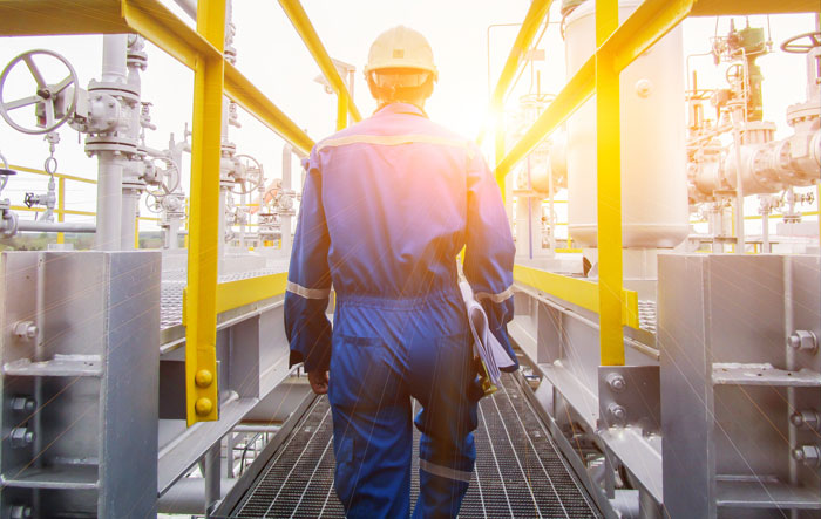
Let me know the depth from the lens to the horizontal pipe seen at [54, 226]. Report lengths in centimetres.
The depth is 396.1 centimetres.

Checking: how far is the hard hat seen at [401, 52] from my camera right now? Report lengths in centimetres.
That's 156.1 centimetres.

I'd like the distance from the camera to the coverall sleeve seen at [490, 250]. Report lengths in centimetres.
I'd estimate 147.8 centimetres.

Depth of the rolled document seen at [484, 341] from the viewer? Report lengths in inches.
Depth: 55.4 inches.

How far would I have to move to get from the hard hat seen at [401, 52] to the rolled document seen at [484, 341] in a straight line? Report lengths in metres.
Somewhere around 0.858 metres.

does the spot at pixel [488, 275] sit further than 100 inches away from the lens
no

